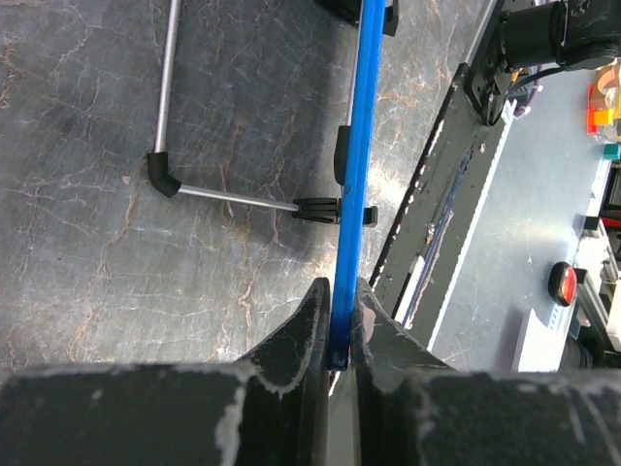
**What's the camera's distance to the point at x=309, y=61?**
29.9 cm

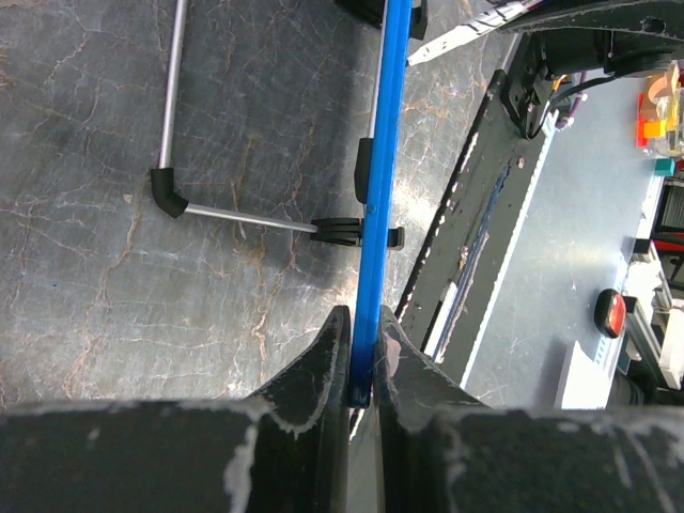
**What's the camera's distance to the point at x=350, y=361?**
9.9 cm

